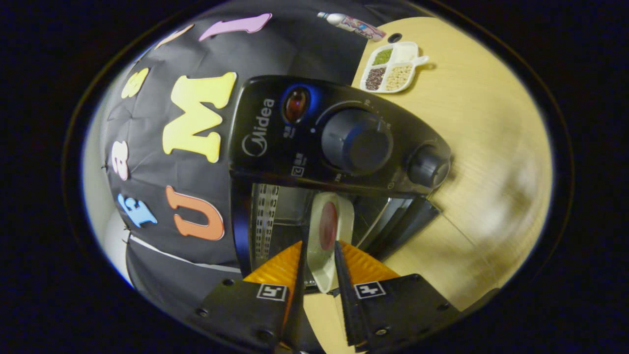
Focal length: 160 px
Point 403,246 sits 17.3 cm from the camera.
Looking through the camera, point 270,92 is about 6.1 cm away.
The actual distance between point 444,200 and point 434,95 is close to 16.4 cm.
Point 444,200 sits 13.6 cm from the camera.
